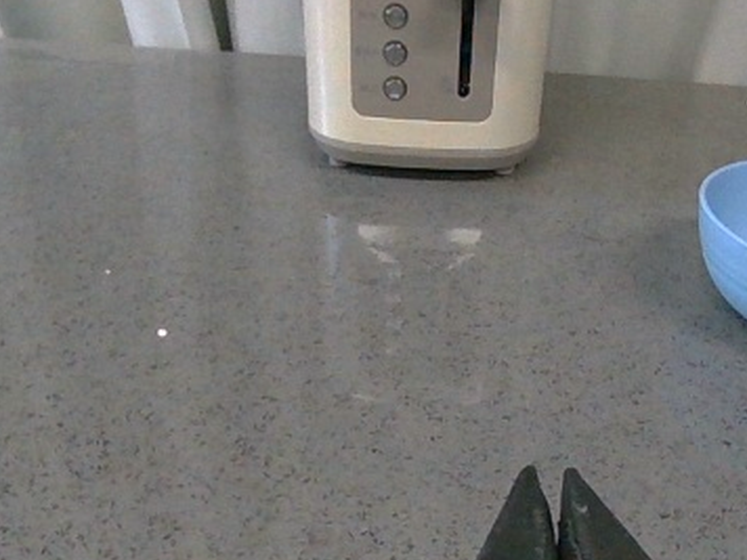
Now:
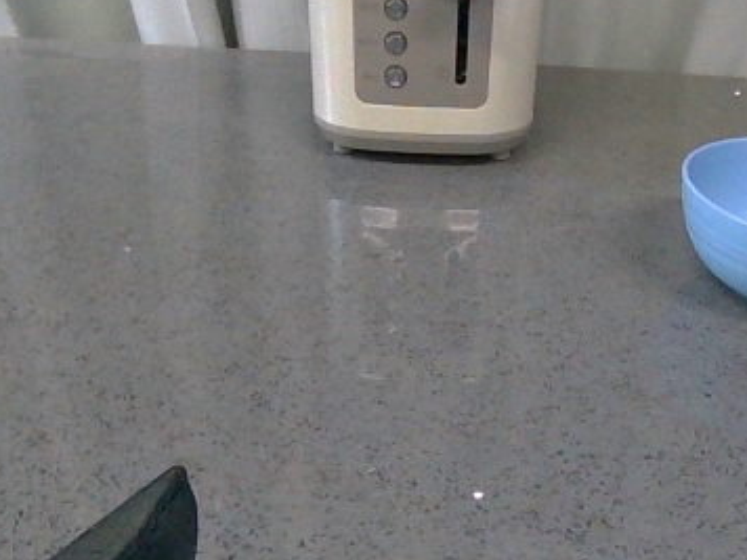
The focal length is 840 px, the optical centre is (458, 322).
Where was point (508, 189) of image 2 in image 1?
[513, 208]
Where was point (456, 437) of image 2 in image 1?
[456, 491]
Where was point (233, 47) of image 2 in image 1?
[227, 50]
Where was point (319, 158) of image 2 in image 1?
[314, 172]
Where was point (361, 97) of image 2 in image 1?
[359, 109]
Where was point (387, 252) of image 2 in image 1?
[384, 278]
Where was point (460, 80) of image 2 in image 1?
[463, 92]
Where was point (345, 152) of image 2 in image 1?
[341, 165]
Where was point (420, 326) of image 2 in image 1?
[418, 361]
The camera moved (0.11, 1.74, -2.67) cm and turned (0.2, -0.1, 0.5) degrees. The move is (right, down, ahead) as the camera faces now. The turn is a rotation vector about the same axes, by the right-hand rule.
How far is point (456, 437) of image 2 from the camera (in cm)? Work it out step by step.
In image 1: (456, 491)
Lens distortion: small
Without the rotation = (456, 491) rotated by (-0.2, 0.1, -0.5) degrees = (459, 494)
Disparity in y = 494 - 437 = 57 px
Pixels from centre = 494 - 322 = 172 px
Depth = (focal length * move down - pixels from centre * move ahead) / disparity = (840 * 1.74 - 172 * (-2.67)) / 57 = (1461.6 - (-459.24)) / 57 = 1920.84 / 57 = 33.7 cm
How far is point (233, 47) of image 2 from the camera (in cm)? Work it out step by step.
In image 1: (227, 50)
Lens distortion: small
Without the rotation = (227, 50) rotated by (-0.2, 0.1, -0.5) degrees = (226, 55)
Disparity in y = 55 - 47 = 8 px, too small to triangulate
Depth: about 82.1 cm
